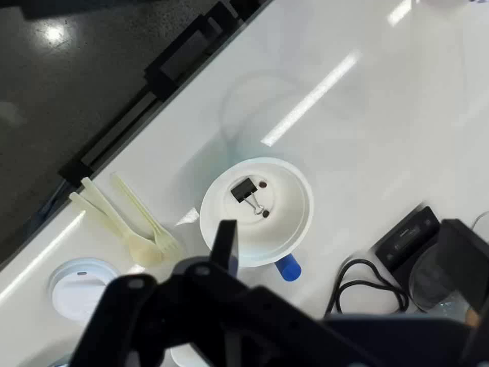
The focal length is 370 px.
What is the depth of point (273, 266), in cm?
58.9
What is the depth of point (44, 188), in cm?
126.6
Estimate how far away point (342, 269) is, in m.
0.628
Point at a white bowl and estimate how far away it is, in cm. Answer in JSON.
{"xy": [288, 225], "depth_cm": 53.7}
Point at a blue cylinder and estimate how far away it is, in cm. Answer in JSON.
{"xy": [288, 267], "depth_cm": 52.2}
